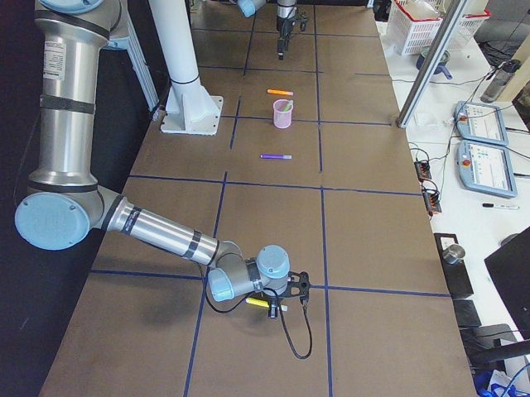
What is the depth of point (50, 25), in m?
0.514
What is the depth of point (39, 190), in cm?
55.3
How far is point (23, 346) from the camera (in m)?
0.892
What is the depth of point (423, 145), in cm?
151.1
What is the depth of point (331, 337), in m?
0.919
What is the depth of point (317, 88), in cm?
161.0
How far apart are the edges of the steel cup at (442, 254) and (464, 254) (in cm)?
7.9
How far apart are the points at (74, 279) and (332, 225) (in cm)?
96.5
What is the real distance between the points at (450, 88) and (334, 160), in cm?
102.5
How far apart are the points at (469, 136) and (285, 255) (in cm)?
132.6
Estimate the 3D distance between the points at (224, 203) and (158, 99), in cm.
61.6
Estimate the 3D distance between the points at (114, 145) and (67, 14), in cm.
88.1
